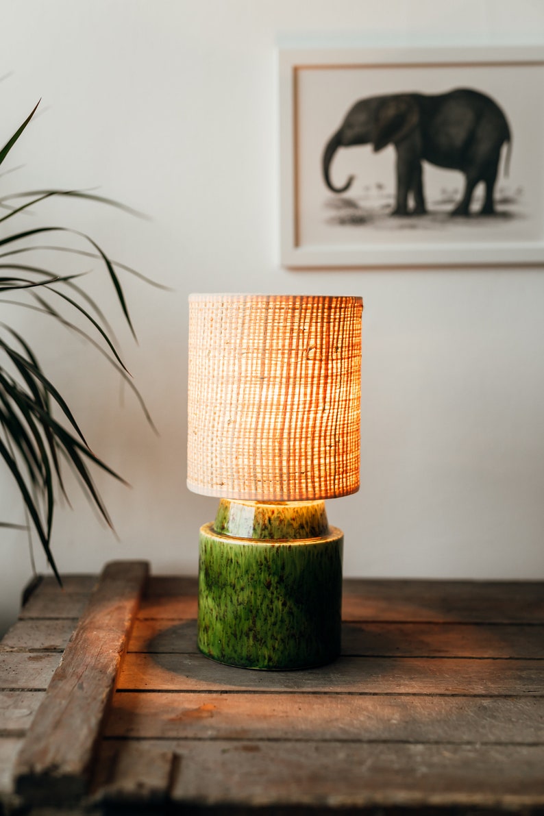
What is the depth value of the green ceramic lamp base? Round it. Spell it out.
one hundred five centimetres
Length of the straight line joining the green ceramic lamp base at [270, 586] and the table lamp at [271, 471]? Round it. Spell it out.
twelve centimetres
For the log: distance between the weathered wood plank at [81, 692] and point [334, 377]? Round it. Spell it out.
thirty-eight centimetres
